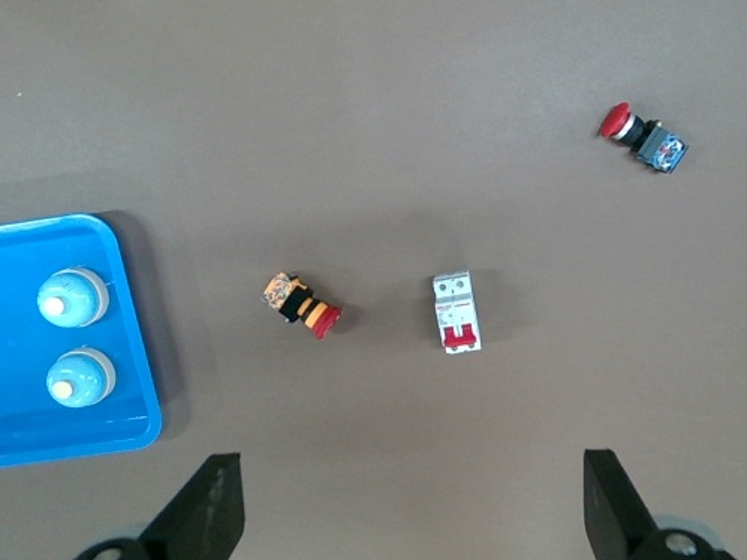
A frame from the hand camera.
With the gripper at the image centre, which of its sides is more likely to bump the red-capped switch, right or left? right
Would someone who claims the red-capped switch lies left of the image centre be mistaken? yes
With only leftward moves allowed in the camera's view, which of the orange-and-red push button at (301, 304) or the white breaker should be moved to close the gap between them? the white breaker
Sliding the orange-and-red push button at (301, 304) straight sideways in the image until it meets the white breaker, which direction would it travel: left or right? right
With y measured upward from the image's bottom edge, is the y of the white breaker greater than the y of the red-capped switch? no
